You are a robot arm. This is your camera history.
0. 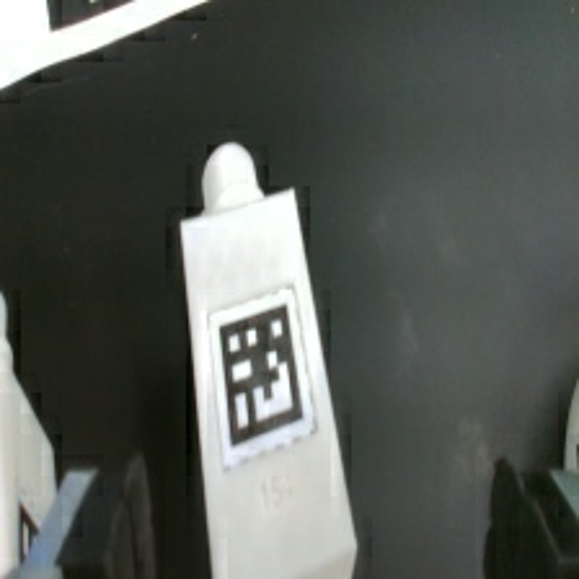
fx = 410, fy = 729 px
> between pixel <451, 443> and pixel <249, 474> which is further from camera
pixel <451, 443>
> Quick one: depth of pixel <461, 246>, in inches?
6.7
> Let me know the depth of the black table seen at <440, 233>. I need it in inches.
6.7
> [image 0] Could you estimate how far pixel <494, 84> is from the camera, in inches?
7.7
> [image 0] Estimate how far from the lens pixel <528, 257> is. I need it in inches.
6.7
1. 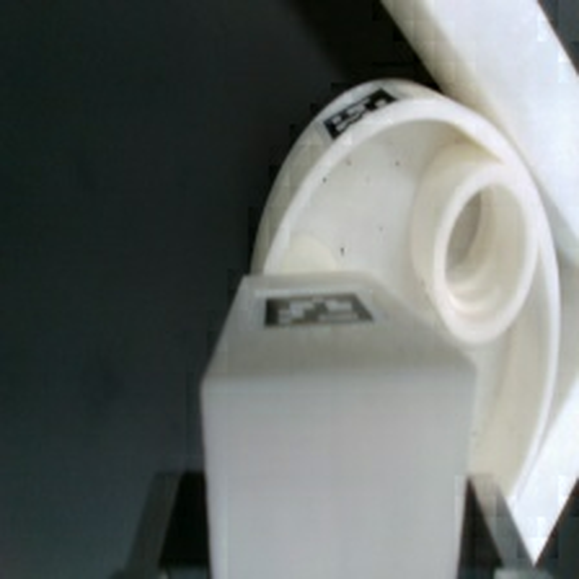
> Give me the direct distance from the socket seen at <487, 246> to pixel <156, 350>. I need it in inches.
4.7
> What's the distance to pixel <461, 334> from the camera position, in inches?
5.4
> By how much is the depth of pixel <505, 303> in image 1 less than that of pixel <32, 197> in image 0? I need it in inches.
0.9
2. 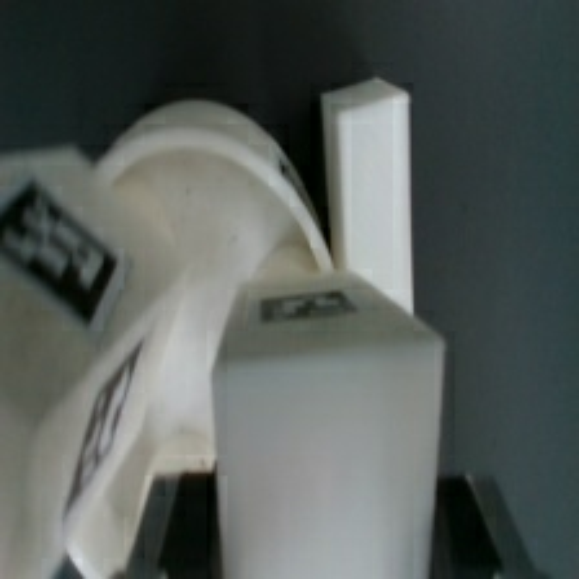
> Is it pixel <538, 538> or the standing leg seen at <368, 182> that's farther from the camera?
pixel <538, 538>
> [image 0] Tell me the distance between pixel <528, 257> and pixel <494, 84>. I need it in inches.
2.1
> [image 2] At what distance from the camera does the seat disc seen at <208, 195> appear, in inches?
5.4
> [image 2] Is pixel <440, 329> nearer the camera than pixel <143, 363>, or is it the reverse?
pixel <143, 363>
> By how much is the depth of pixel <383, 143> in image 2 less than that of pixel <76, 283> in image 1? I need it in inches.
0.8
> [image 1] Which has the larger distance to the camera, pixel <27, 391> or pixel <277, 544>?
pixel <27, 391>
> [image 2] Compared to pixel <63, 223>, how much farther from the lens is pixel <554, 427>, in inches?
3.7
